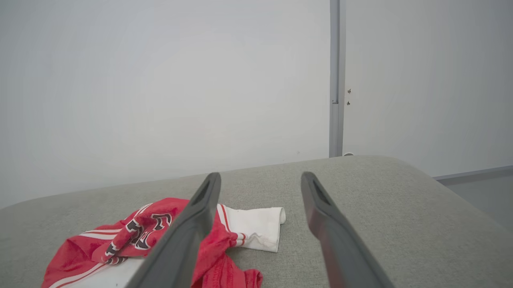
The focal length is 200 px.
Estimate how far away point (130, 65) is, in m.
0.525
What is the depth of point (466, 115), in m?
0.687
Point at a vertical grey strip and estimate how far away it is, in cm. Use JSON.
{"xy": [337, 75], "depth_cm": 60.5}
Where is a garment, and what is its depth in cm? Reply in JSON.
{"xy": [111, 245], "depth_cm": 22.7}
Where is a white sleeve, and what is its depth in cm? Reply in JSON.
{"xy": [255, 223], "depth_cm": 28.0}
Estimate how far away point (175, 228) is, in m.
0.075
